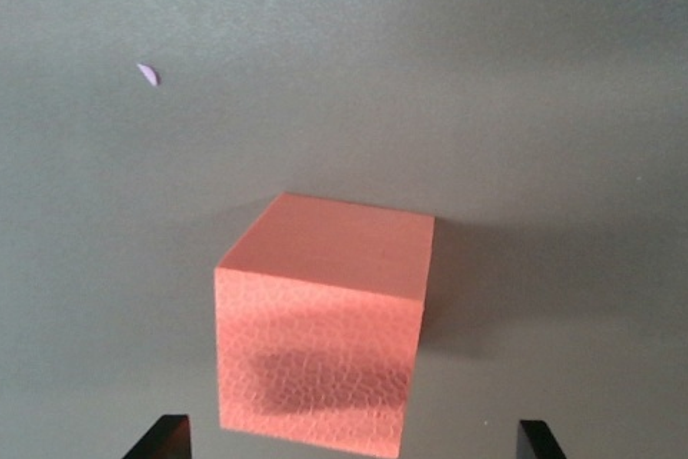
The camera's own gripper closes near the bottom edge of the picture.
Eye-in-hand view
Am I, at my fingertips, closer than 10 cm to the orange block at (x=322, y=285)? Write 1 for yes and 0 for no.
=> 1
